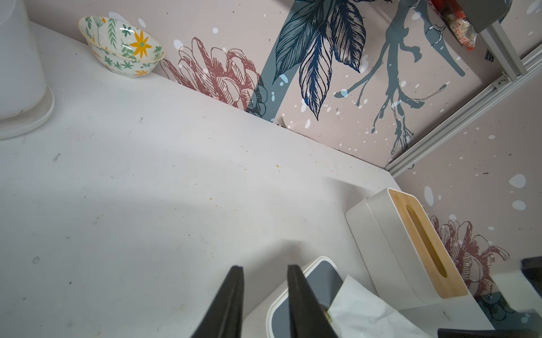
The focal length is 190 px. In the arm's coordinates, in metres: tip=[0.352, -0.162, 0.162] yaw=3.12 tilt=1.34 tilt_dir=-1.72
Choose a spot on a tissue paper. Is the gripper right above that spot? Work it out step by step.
Tissue paper: pixel (362, 316)
Spot straight below the gripper: (191, 329)
Error right in the image ~ 0.153 m
Error up in the image ~ 0.011 m
Image right, in the arm's axes = (cos(yaw), sin(yaw)) = (cos(3.12), sin(3.12)) = (-1.000, 0.022)
Image up, in the arm's axes = (-sin(yaw), cos(yaw)) = (-0.022, -1.000)
Move = error right * image right + error up * image up = 0.153 * (-1.000, 0.022) + 0.011 * (-0.022, -1.000) = (-0.153, -0.008) m
Goal = tip + move = (0.352, -0.162) + (-0.153, -0.008) = (0.199, -0.170) m
Distance to move = sqrt((-0.153)**2 + (-0.008)**2) = 0.153 m
Lined up (within 0.02 m)? 0.153 >= 0.02, so no
